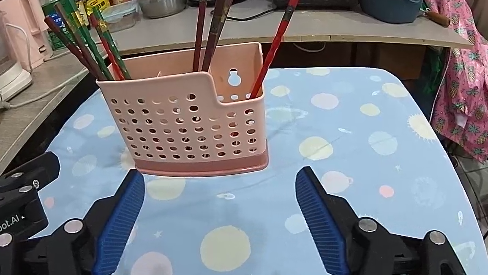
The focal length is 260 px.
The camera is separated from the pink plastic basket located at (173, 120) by 28.4 cm.
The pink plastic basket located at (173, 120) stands 14.2 cm high.
